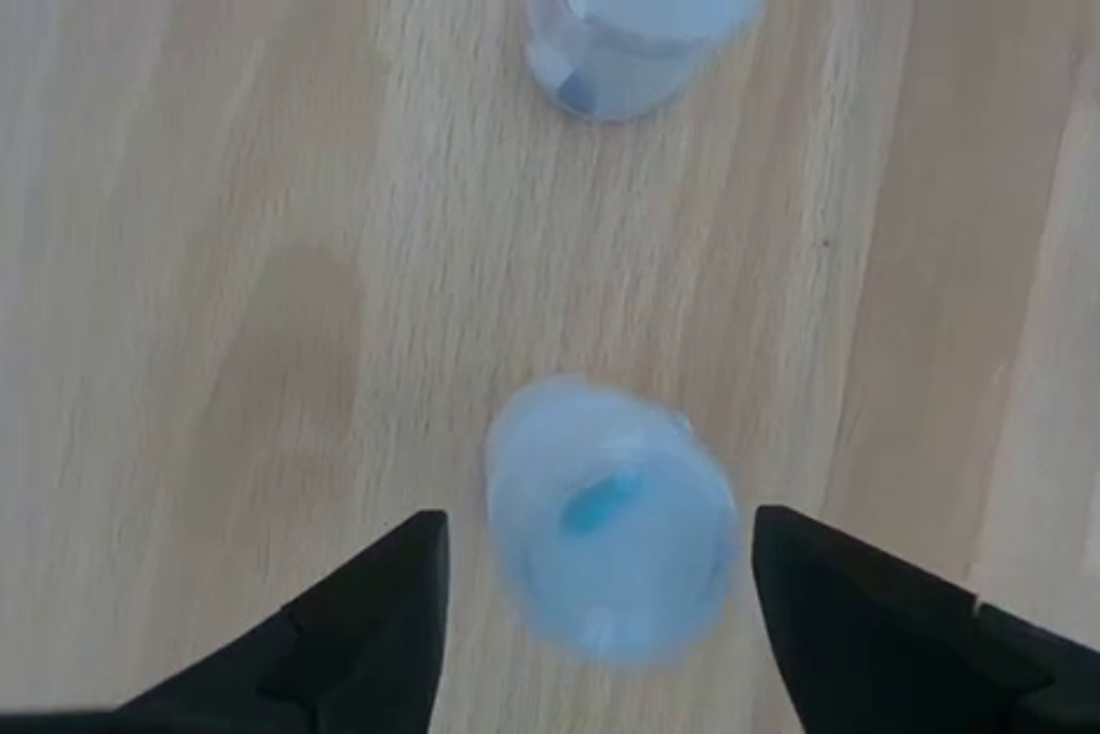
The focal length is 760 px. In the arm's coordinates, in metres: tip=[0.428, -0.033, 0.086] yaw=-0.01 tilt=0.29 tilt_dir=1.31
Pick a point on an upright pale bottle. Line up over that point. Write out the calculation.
Upright pale bottle: at (608, 545)
Where the gripper would land: (610, 546)
Gap right in the picture ≈ -0.003 m
Gap up in the picture ≈ 0.004 m
Picture right, in the arm's axes = (cos(yaw), sin(yaw)) = (cos(-0.01), sin(-0.01)) = (1.000, -0.010)
Picture up, in the arm's axes = (-sin(yaw), cos(yaw)) = (0.010, 1.000)
Move = gap right · picture right + gap up · picture up = -0.003 · (1.000, -0.010) + 0.004 · (0.010, 1.000) = (-0.003, 0.004) m
New position = tip + move = (0.428, -0.033) + (-0.003, 0.004) = (0.425, -0.029) m
Length of the move = √((-0.003)² + 0.004²) = 0.005 m
Lined up already (within 0.02 m)? 0.005 < 0.02, so yes
